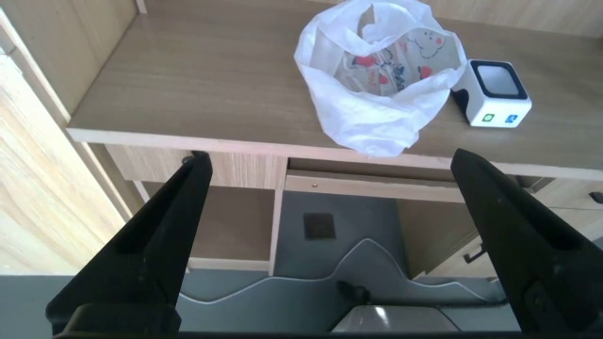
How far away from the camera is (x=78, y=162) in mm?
495

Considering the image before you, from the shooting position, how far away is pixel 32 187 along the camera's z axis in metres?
0.553

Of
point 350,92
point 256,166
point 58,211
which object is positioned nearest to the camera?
point 350,92

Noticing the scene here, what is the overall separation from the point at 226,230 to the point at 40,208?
1.574ft

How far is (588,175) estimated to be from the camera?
21.48 inches

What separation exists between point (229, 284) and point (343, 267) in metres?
0.391

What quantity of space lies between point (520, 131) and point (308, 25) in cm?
42.9

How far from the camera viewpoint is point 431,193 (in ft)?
1.961

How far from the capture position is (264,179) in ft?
1.832

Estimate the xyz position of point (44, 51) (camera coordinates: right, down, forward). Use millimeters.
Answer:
(-324, -160, 389)

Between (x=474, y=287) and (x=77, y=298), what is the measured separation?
1.312 meters

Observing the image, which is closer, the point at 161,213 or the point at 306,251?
the point at 161,213

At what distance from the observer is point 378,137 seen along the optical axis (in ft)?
1.465

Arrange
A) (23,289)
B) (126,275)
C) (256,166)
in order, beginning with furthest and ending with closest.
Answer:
(23,289) > (256,166) > (126,275)

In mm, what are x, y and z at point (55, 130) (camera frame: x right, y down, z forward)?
(-350, -67, 438)

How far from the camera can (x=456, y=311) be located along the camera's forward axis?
107.0cm

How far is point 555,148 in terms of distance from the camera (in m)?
0.555

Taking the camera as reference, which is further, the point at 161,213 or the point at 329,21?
the point at 329,21

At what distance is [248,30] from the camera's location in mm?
637

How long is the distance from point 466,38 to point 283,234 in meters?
0.820

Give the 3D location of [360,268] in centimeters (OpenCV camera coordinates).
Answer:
(20.8, 32.3, 109.7)

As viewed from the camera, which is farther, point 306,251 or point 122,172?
point 306,251

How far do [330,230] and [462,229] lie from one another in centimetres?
46.8
